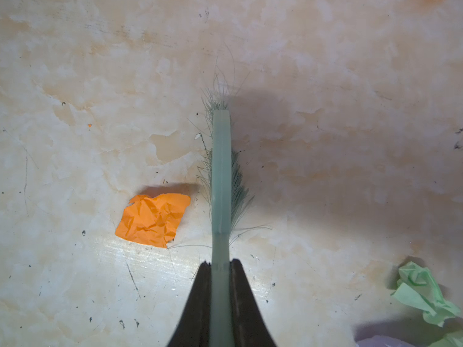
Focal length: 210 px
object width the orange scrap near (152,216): 0.05 m.
